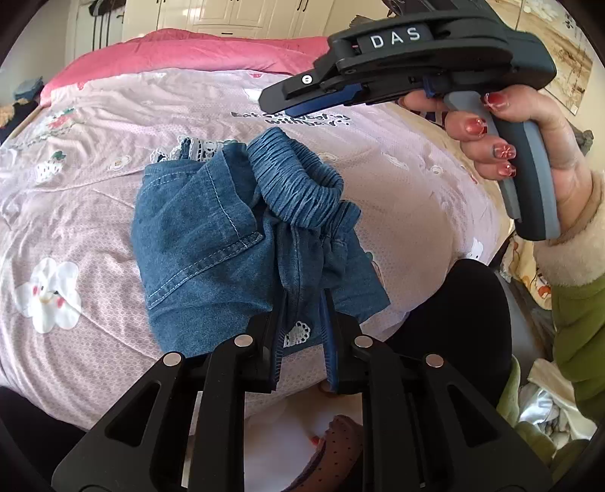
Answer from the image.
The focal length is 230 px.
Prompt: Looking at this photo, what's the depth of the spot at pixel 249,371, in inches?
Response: 2.6 inches.

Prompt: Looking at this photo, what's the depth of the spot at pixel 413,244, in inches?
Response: 10.3 inches.

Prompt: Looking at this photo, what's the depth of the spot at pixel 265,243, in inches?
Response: 4.7 inches.

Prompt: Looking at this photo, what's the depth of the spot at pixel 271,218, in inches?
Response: 4.9 inches.

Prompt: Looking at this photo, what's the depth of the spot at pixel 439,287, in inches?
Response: 10.0 inches.

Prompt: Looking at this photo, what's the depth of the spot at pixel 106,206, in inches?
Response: 7.0 inches.

